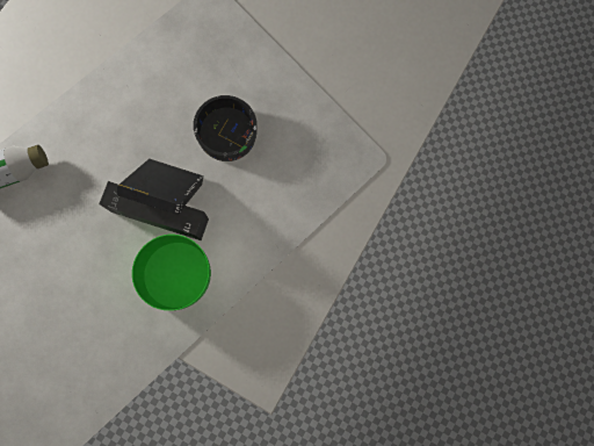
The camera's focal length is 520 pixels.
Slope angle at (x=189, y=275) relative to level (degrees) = 0
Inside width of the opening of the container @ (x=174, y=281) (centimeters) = 9.3
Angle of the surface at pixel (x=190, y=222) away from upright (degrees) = 90
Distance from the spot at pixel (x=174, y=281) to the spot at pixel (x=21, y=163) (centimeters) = 24.9
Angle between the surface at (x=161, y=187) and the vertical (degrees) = 39
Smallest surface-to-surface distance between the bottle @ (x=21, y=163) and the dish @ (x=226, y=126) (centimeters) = 20.0
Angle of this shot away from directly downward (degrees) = 11
